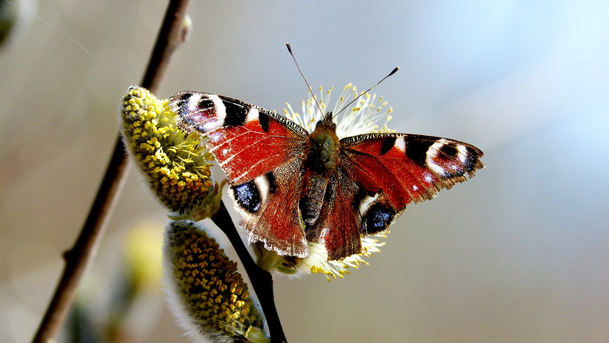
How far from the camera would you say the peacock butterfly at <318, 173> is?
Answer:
10.5cm.
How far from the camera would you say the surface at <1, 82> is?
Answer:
11.7cm.
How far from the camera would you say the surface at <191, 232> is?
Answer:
8.7cm.
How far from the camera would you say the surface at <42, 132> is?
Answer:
12.4cm.
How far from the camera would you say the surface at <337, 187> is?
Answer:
10.7cm.
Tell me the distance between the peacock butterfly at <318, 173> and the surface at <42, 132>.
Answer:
6.2cm.
